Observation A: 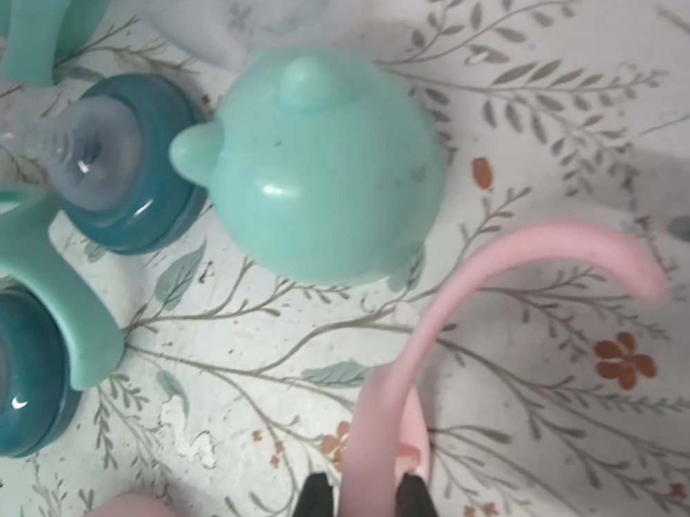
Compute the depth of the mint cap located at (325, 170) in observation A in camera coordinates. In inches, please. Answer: Depth: 4.4 inches.
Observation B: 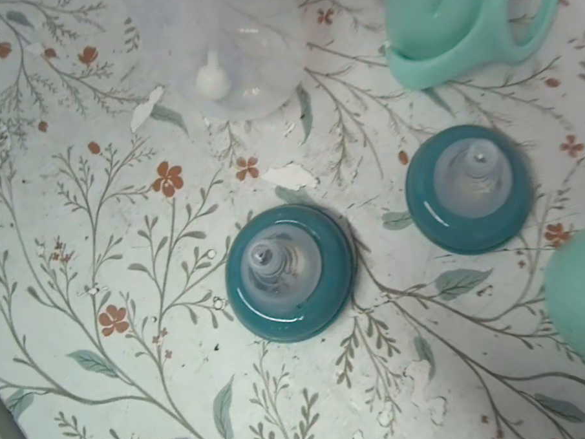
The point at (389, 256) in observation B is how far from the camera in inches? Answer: Somewhere near 9.2 inches.
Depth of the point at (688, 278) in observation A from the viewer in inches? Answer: It's roughly 4.7 inches from the lens.
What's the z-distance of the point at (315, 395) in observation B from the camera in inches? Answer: Looks like 8.9 inches.
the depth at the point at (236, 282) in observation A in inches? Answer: Approximately 7.0 inches.
